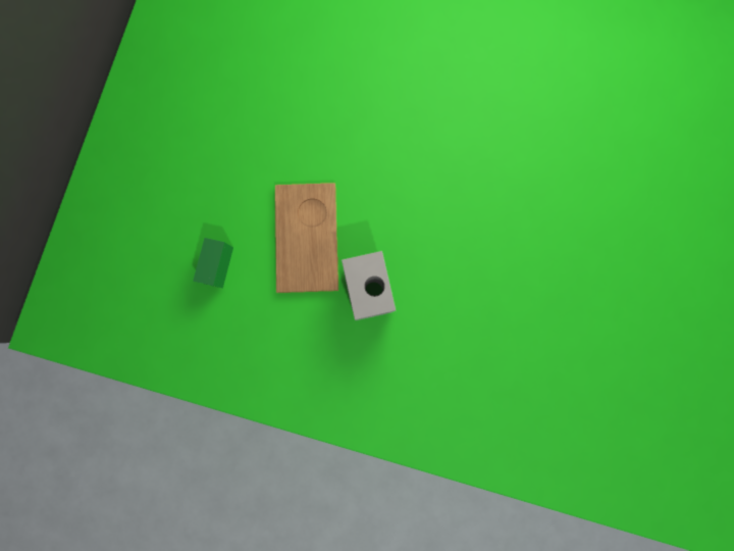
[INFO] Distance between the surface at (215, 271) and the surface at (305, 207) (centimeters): 15
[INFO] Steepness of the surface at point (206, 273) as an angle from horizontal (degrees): 0
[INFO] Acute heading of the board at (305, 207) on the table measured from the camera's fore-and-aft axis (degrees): 2
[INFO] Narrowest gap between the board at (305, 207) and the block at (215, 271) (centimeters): 6
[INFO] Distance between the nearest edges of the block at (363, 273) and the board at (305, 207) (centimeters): 1
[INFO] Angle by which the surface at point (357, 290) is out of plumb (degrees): 90
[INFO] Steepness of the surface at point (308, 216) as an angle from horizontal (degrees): 0
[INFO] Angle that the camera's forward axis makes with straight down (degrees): 6
